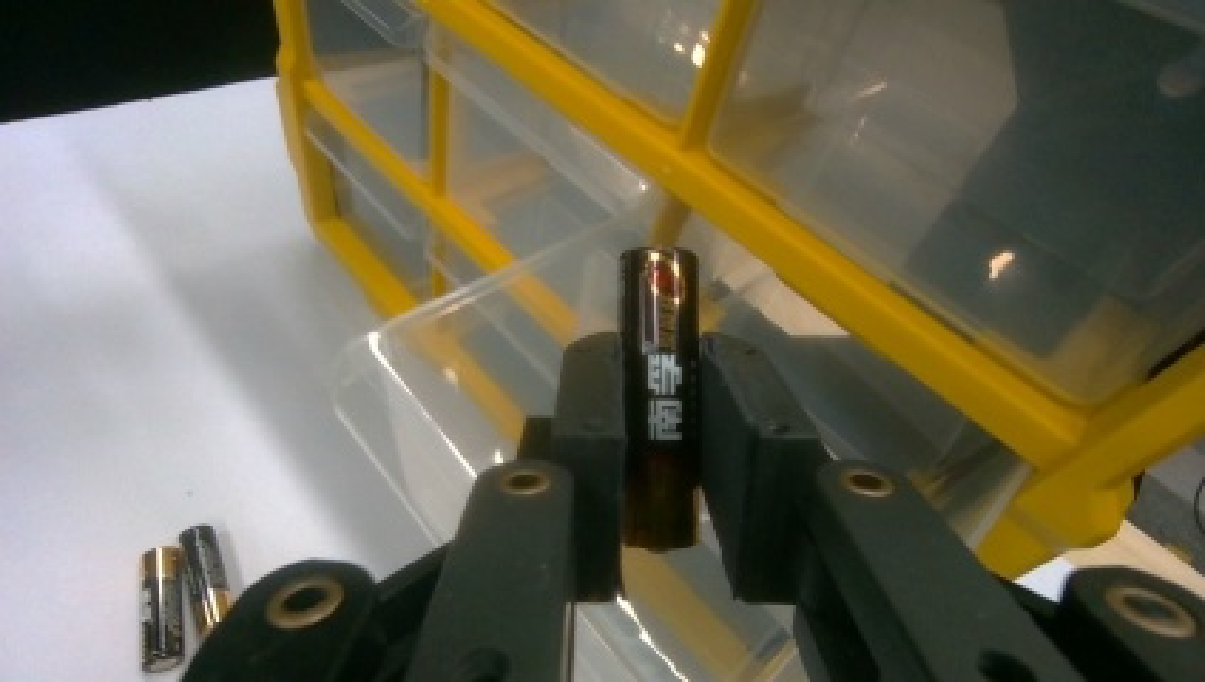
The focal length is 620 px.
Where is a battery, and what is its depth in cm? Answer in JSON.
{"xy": [657, 271], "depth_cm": 10.5}
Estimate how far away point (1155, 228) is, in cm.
11.3
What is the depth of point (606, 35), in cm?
18.4
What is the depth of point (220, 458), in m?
0.309
